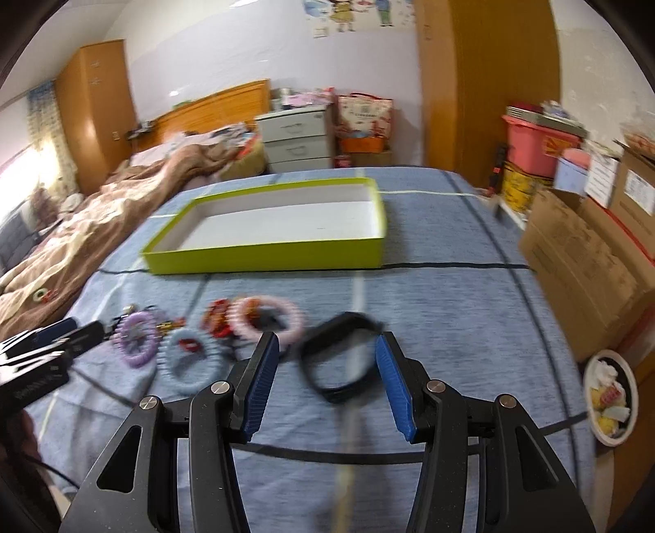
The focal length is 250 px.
Calculate the distance from the point at column 156, row 151 to the point at column 172, row 211. Measure in inches. Leave out the unit.

67.1

Calculate the distance from the point at column 325, row 196 to the point at column 371, row 317. Measure in inches. Leave out the unit.

8.1

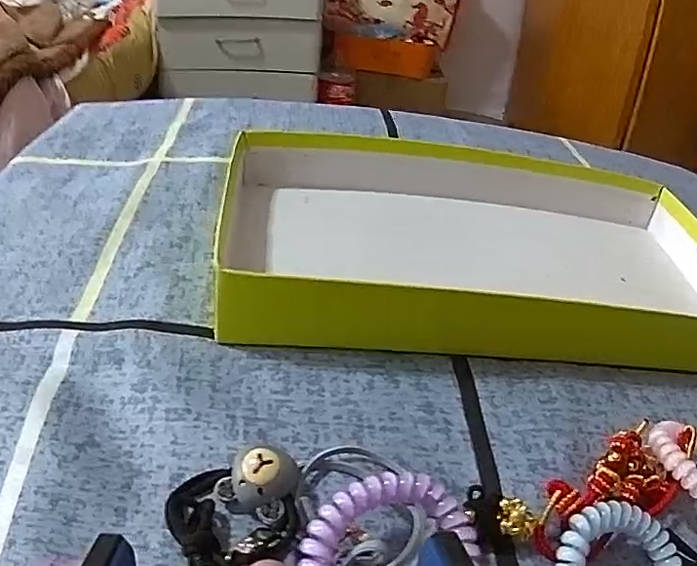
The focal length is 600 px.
Calculate the distance from the point at column 96, row 13 to the point at column 624, row 102. Measure in inches. Leave out the unit.

46.8

Calculate the distance from the point at column 680, row 197 to the point at column 544, row 121. Measure in inches. Leave out the unit.

46.6

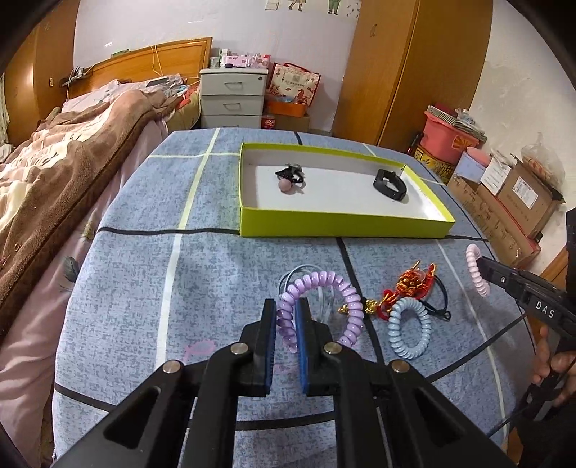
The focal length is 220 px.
Calculate the distance from the point at column 462, row 171 to the point at column 152, row 159. Measure in inches. Leave out the unit.

47.4

Calculate the distance from the point at column 419, row 100 to the point at column 250, row 427. Measure in inches. Leave out the unit.

51.9

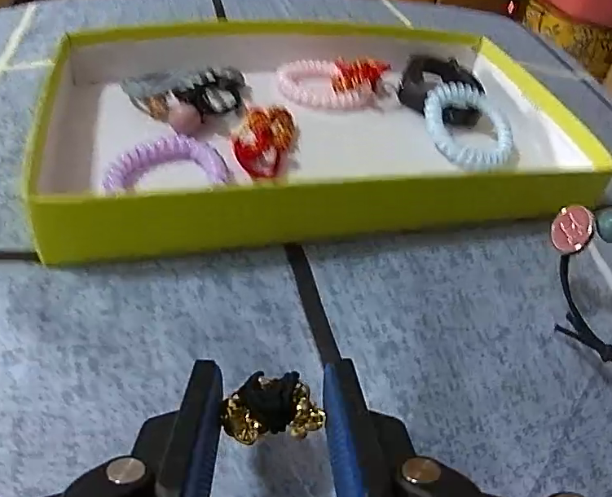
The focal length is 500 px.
Calculate the distance from the point at column 358, row 59 to the point at column 480, row 119. Measure in inches. Leave out the unit.

3.4

Calculate the distance from the point at column 332, row 13 to the point at column 391, row 448. Measure in inches. Leave out the unit.

14.4

